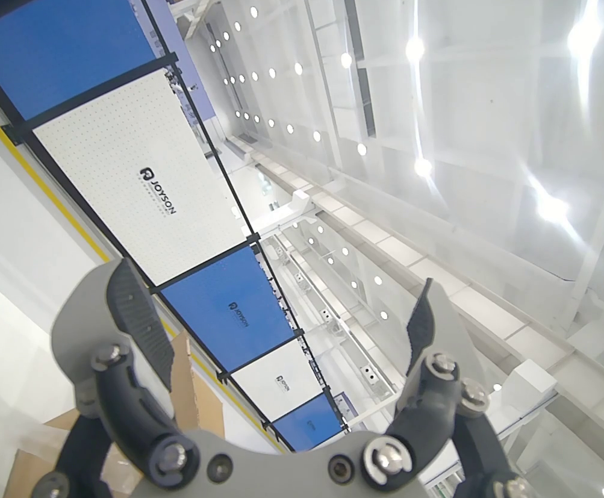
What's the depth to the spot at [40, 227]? It's about 154 centimeters away.
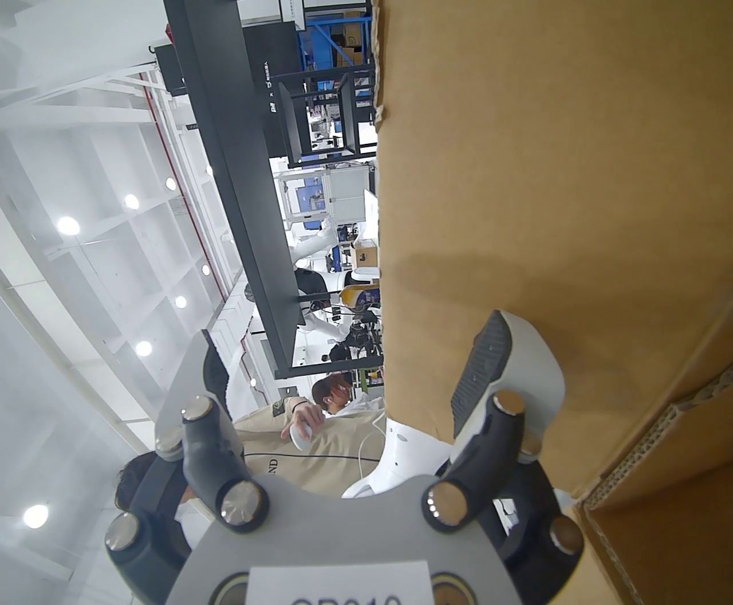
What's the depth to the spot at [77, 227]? It's about 336 centimeters away.
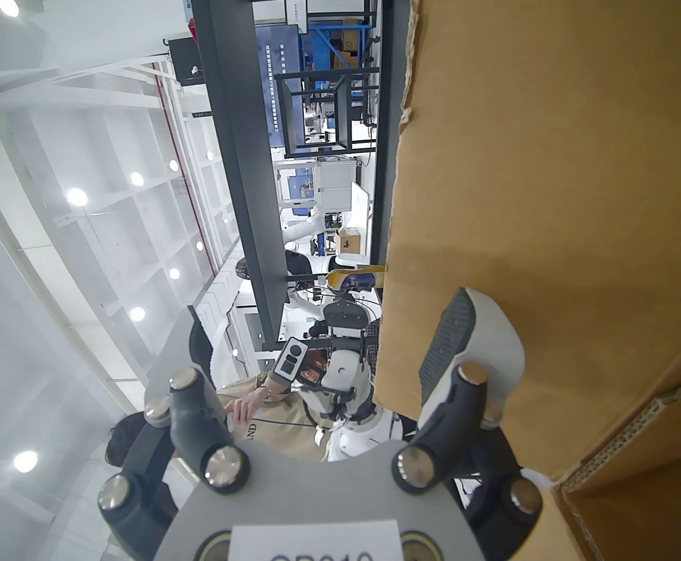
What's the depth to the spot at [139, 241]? It's about 425 centimeters away.
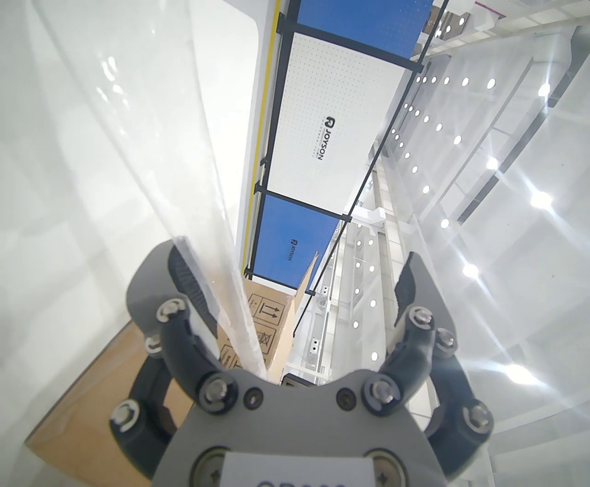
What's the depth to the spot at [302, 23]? It's about 160 centimeters away.
